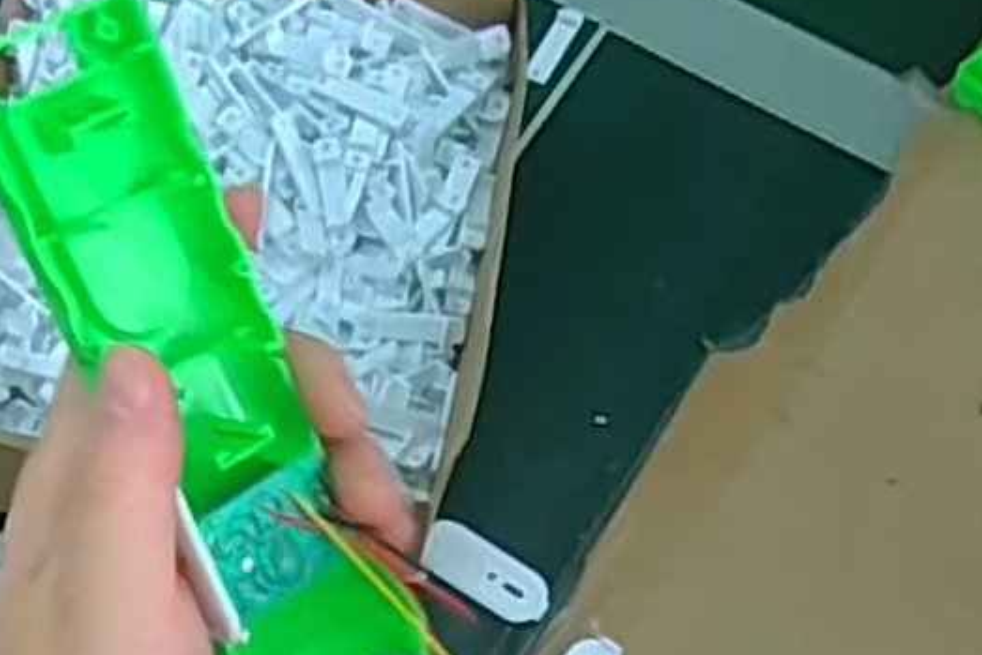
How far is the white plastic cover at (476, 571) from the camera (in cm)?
46.8
